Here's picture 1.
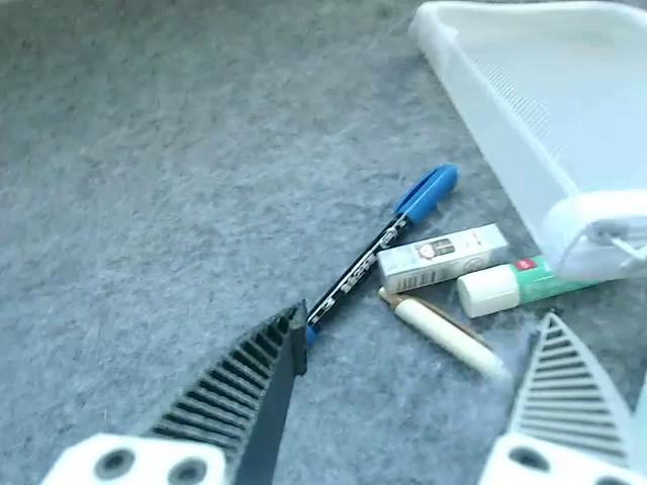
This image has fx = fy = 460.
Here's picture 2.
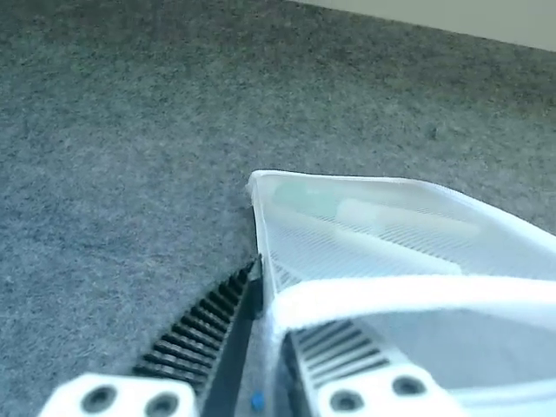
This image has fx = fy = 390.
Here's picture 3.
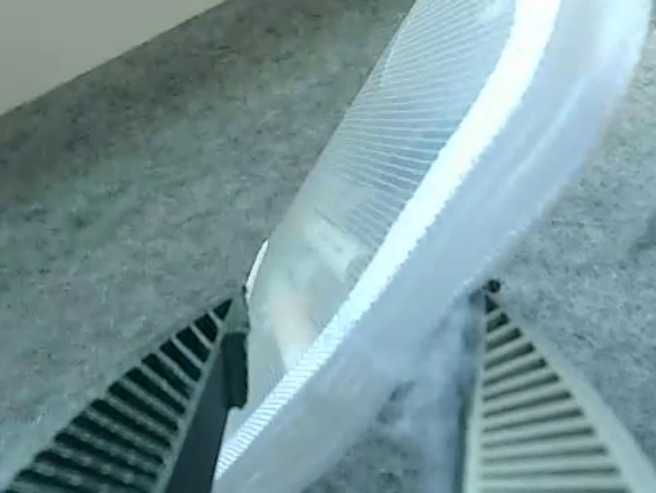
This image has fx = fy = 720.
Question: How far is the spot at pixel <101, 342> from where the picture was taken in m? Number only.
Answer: 0.325

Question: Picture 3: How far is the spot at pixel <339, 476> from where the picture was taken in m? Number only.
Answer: 0.266

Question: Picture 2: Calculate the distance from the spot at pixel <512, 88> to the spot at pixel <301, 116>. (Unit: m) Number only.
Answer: 0.228

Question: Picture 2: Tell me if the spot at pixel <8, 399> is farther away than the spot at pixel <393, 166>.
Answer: No.

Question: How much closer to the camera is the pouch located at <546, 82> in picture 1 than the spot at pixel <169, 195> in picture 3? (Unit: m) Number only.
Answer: 0.108

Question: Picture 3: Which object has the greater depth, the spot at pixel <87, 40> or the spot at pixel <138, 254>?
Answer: spot at pixel <87, 40>

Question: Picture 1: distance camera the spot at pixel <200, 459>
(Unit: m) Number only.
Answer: 0.074

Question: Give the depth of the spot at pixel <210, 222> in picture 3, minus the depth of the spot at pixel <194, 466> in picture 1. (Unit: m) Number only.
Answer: 0.295

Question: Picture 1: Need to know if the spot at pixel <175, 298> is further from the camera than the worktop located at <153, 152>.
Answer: No.

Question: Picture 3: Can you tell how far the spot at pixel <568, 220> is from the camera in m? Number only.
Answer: 0.334

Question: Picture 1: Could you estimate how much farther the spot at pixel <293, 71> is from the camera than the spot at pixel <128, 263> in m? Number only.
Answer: 0.060

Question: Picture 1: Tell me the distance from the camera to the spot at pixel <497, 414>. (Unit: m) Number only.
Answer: 0.195

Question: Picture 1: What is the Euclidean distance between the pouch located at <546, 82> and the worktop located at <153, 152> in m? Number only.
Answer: 0.249

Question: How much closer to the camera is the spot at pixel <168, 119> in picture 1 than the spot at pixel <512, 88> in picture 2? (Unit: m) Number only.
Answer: 0.098

